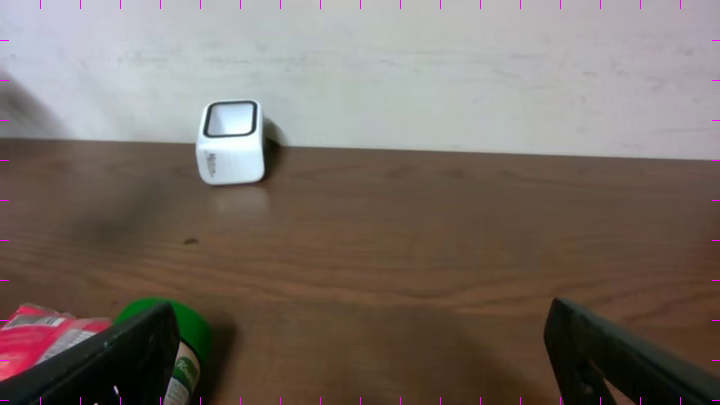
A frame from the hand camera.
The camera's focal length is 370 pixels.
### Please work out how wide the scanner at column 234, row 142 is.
86 millimeters

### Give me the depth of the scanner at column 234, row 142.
482 millimeters, roughly.

